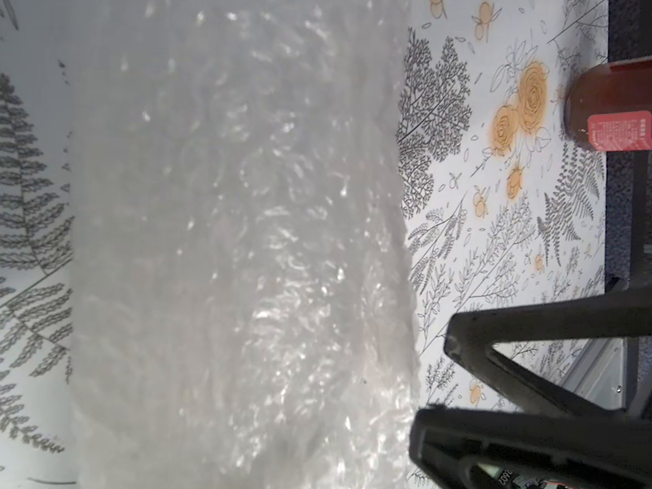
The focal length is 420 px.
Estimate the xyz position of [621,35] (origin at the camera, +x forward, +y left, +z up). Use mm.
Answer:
(441, -291, 192)

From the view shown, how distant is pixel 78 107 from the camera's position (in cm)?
12.8

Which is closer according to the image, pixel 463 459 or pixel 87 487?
pixel 463 459

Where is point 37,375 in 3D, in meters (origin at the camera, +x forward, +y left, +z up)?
(0.127, 0.091, -0.039)

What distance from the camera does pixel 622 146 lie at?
32.9cm

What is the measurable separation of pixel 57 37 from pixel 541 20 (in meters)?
0.30

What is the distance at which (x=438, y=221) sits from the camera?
0.844ft

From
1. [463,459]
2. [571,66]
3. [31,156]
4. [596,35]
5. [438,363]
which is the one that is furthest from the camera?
[596,35]

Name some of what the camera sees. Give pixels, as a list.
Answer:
- bubble wrap [242,217]

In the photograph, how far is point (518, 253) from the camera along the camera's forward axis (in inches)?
13.07

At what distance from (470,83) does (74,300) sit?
23.6 cm

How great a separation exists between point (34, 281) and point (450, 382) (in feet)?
0.83

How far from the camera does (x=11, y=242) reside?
120 mm

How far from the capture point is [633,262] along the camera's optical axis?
0.51 metres

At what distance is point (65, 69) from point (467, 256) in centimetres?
23.9

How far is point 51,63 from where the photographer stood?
0.401 feet

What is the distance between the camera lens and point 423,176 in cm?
24.2

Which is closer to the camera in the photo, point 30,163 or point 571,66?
point 30,163
